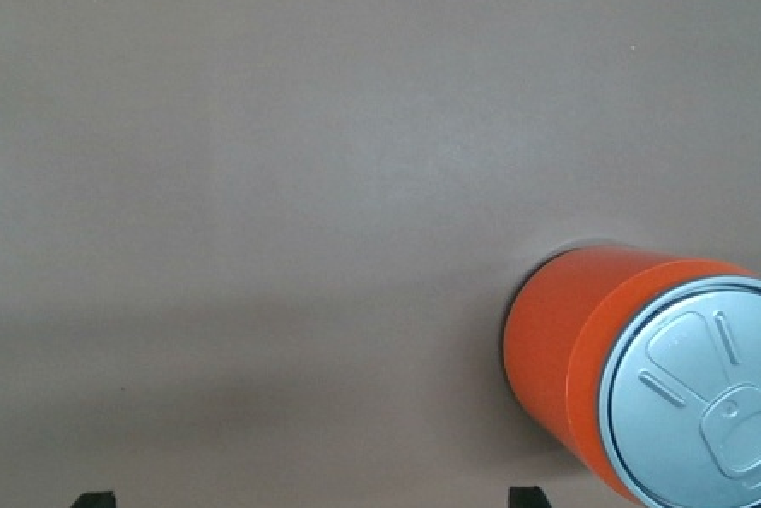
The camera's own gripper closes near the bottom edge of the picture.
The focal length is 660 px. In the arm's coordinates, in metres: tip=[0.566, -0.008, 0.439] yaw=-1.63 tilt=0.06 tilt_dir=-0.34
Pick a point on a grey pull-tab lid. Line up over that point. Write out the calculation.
Grey pull-tab lid: pixel (725, 399)
Where the gripper would land: (333, 296)
Gap right in the image ≈ 0.248 m
Gap up in the image ≈ -0.045 m
Image right, in the arm's axes = (cos(yaw), sin(yaw)) = (cos(-1.63), sin(-1.63)) = (-0.059, -0.998)
Image up, in the arm's axes = (-sin(yaw), cos(yaw)) = (0.998, -0.059)
Move = gap right · image right + gap up · image up = 0.248 · (-0.059, -0.998) + (-0.045) · (0.998, -0.059) = (-0.060, -0.245) m
Target = tip + move = (0.566, -0.008) + (-0.060, -0.245) = (0.506, -0.253) m
Length of the move = √((-0.060)² + (-0.245)²) = 0.252 m
Lined up already (within 0.02 m)? 0.252 ≥ 0.02, so no
